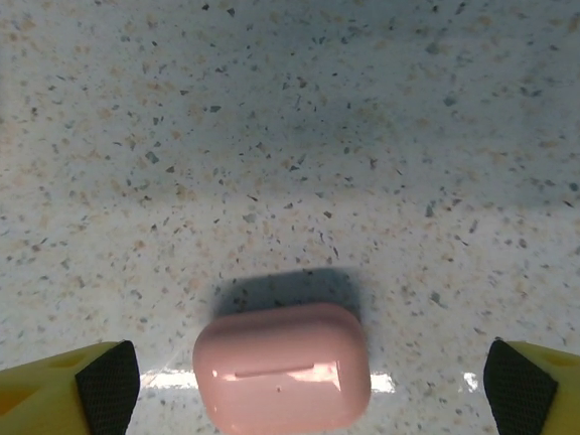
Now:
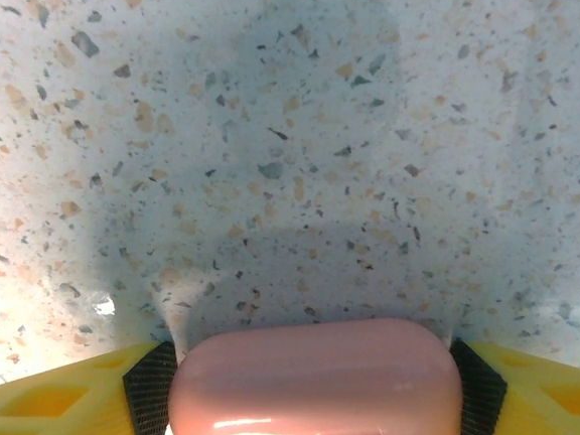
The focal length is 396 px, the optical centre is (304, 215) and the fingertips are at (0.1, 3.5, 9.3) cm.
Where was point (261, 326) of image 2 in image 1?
[248, 310]
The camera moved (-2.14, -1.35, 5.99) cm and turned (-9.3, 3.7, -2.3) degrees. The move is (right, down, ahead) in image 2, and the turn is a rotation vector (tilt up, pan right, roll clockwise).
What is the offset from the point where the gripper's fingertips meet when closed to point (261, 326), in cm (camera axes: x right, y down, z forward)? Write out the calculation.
Match in image 1: (248, 310)
Lens distortion: small
Without the rotation = (248, 310) rotated by (9.3, -3.7, 2.3) degrees = (221, 242)
Parallax in y = 242 - 326 = -84 px
Pixels from centre = 242 - 215 = 27 px
Depth = (focal length * move down - pixels from centre * move ahead) / parallax = (396 * (-1.35) - 27 * 5.99) / (-84) = (-534.6 - 161.73) / (-84) = -696.33 / (-84) = 8.3 cm
Right of the camera = (x - centre x) * depth / focal length = (261 - 304) * 8.3 / 396 = -0.9 cm
Down from the camera = (y - centre y) * depth / focal length = (326 - 215) * 8.3 / 396 = 2.3 cm
Offset = (right, down, depth) - fingertips = (-0.9, 2.3, 8.3) - (0.1, 3.5, 9.3) = (-1.0, -1.2, -1.0) cm
If I closed now, would that point be between the fingertips? maybe
